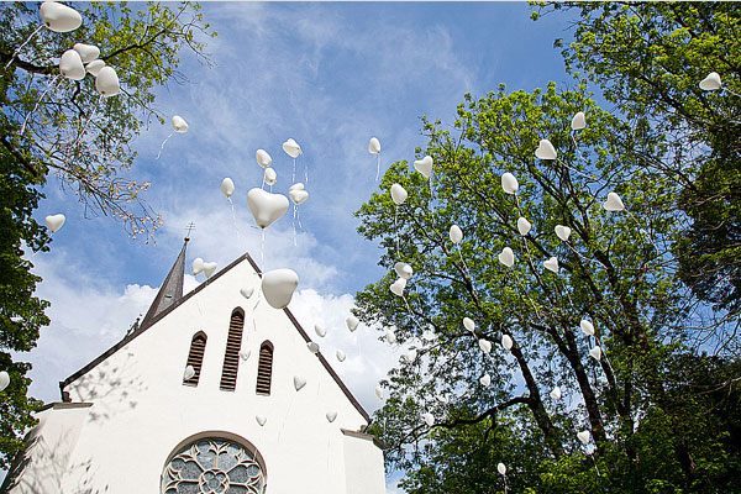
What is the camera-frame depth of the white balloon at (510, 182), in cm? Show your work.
Edges: (510, 172), (510, 194)
Real span parallel to the image plane ≈ 35.0 cm
Span in pixels = 194 − 172 = 22 px
Focal length ≈ 450 px
Depth = focal length × real span ÷ span in pixels = 450 × 35.0 ÷ 22 = 715.9 cm
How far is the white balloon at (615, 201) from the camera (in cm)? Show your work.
Edges: (603, 205), (624, 205)
Real span parallel to the image plane ≈ 32.2 cm
Span in pixels = 624 − 603 = 21 px
Depth = focal length × real span ÷ span in pixels = 450 × 32.2 ÷ 21 = 690.0 cm
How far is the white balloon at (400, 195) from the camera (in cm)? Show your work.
Edges: (397, 183), (397, 205)
Real span parallel to the image plane ≈ 35.1 cm
Span in pixels = 205 − 183 = 22 px
Depth = focal length × real span ÷ span in pixels = 450 × 35.1 ÷ 22 = 718.0 cm
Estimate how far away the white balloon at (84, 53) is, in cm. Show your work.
Edges: (72, 49), (99, 49)
Real span parallel to the image plane ≈ 32.8 cm
Span in pixels = 99 − 72 = 27 px
Depth = focal length × real span ÷ span in pixels = 450 × 32.8 ÷ 27 = 546.7 cm
